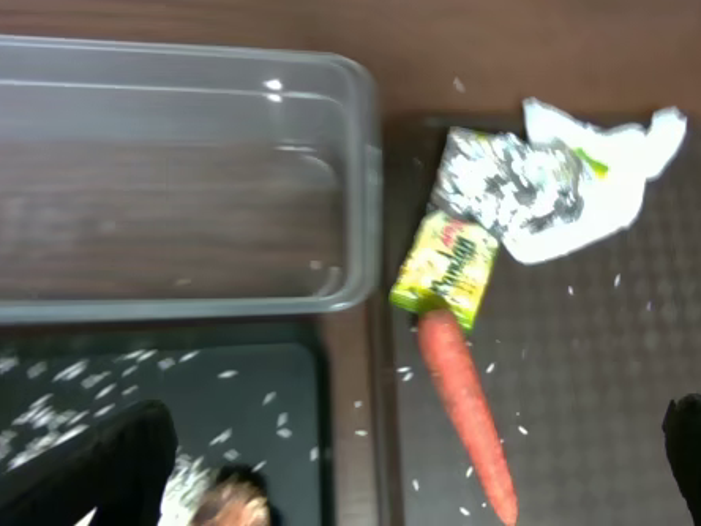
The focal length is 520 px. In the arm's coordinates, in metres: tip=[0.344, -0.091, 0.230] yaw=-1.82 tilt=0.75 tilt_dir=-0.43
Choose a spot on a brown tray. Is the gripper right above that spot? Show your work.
Brown tray: pixel (599, 346)
Spot straight below the gripper: (354, 396)
Error right in the image ≈ 0.163 m
Error up in the image ≈ 0.034 m
Image right, in the arm's axes = (cos(yaw), sin(yaw)) = (cos(-1.82), sin(-1.82)) = (-0.247, -0.969)
Image up, in the arm's axes = (-sin(yaw), cos(yaw)) = (0.969, -0.247)
Move = error right × image right + error up × image up = 0.163 × (-0.247, -0.969) + 0.034 × (0.969, -0.247) = (-0.007, -0.166) m
Target = tip + move = (0.344, -0.091) + (-0.007, -0.166) = (0.337, -0.257) m
Length of the move = √((-0.007)² + (-0.166)²) = 0.166 m
Lined up (within 0.02 m)? 0.166 ≥ 0.02, so no
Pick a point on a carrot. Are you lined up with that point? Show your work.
Carrot: pixel (441, 335)
Spot straight below the gripper: (354, 396)
Error right in the image ≈ 0.048 m
Error up in the image ≈ 0.036 m
Image right, in the arm's axes = (cos(yaw), sin(yaw)) = (cos(-1.82), sin(-1.82)) = (-0.247, -0.969)
Image up, in the arm's axes = (-sin(yaw), cos(yaw)) = (0.969, -0.247)
Move = error right × image right + error up × image up = 0.048 × (-0.247, -0.969) + 0.036 × (0.969, -0.247) = (0.023, -0.055) m
Target = tip + move = (0.344, -0.091) + (0.023, -0.055) = (0.367, -0.146) m
Length of the move = √(0.023² + (-0.055)²) = 0.060 m
Lined up (within 0.02 m)? 0.060 ≥ 0.02, so no
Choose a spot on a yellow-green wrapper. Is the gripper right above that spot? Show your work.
Yellow-green wrapper: pixel (444, 274)
Spot straight below the gripper: (354, 396)
Error right in the image ≈ 0.053 m
Error up in the image ≈ 0.076 m
Image right, in the arm's axes = (cos(yaw), sin(yaw)) = (cos(-1.82), sin(-1.82)) = (-0.247, -0.969)
Image up, in the arm's axes = (-sin(yaw), cos(yaw)) = (0.969, -0.247)
Move = error right × image right + error up × image up = 0.053 × (-0.247, -0.969) + 0.076 × (0.969, -0.247) = (0.061, -0.070) m
Target = tip + move = (0.344, -0.091) + (0.061, -0.070) = (0.405, -0.161) m
Length of the move = √(0.061² + (-0.070)²) = 0.093 m
Lined up (within 0.02 m)? 0.093 ≥ 0.02, so no
